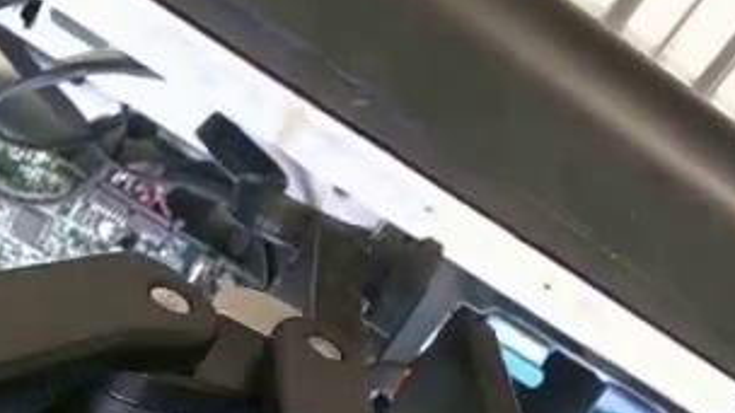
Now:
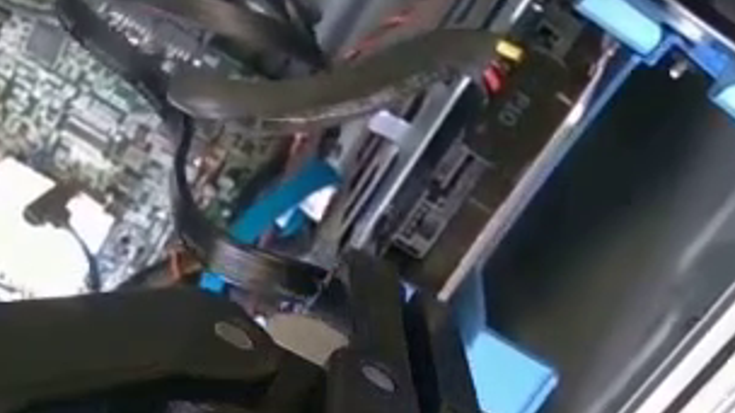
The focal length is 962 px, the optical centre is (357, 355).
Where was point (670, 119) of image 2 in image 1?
hidden
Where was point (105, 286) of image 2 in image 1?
out of view
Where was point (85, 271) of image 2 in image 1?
out of view
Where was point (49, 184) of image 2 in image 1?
hidden
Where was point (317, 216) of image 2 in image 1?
out of view
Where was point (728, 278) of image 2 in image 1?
out of view
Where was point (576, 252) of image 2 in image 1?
out of view
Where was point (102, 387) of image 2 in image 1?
on the gripper
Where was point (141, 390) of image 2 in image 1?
on the gripper
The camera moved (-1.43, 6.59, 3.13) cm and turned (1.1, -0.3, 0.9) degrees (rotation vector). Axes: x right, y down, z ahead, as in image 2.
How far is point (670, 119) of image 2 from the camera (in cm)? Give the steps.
In image 1: hidden, so can't triangulate
Depth ≈ 27.1 cm
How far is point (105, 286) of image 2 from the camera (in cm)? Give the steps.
In image 1: out of view, so can't triangulate
Depth ≈ 35.8 cm
